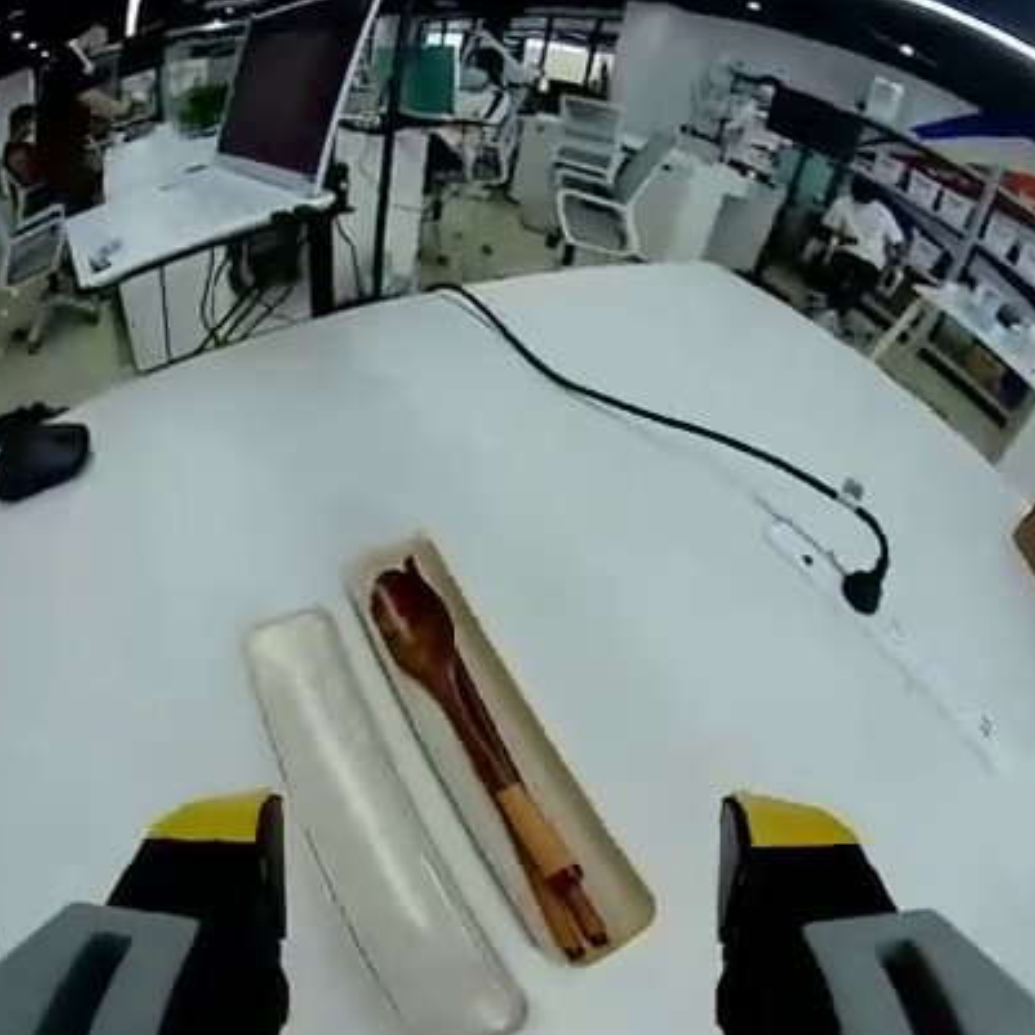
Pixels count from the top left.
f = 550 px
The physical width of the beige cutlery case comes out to 51 millimeters.
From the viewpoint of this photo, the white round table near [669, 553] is 353 millimeters away.
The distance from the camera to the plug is 339 millimeters.
